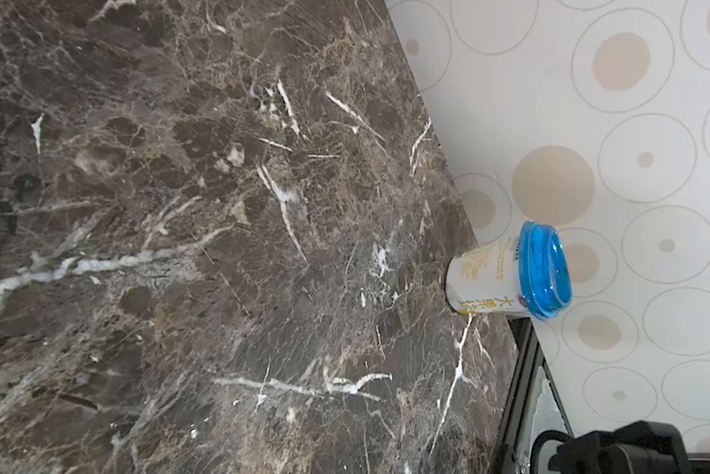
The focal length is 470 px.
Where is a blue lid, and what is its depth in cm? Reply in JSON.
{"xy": [543, 267], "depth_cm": 45.4}
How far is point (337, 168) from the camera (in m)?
0.39
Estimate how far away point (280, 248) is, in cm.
32.3
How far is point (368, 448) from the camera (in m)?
0.36
